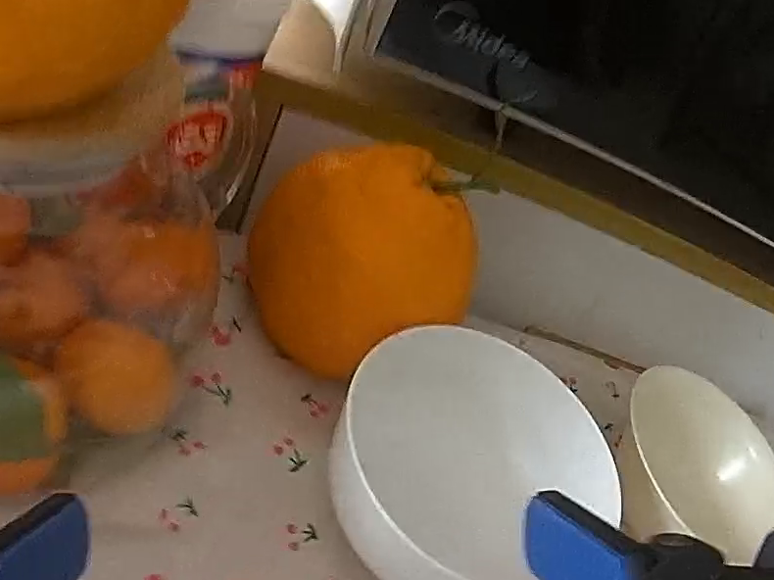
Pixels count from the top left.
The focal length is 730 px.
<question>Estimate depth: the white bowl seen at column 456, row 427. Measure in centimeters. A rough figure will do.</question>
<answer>26 cm</answer>
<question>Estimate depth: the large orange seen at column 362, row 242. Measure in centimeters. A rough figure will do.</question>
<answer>24 cm</answer>
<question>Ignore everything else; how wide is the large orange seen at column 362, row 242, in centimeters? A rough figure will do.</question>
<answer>9 cm</answer>
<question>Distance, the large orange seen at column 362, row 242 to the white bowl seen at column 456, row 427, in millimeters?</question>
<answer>75 mm</answer>
